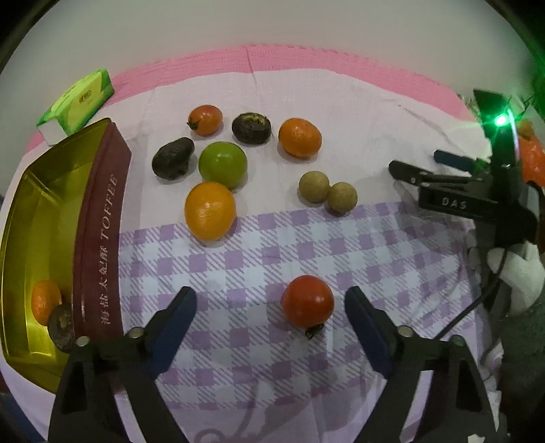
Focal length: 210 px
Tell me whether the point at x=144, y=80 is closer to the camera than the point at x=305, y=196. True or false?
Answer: False
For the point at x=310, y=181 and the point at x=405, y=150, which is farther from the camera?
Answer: The point at x=405, y=150
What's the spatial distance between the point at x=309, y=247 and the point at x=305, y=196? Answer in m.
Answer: 0.04 m
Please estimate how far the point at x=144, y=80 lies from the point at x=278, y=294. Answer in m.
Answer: 0.40 m
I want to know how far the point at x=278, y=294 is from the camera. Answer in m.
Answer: 0.13 m
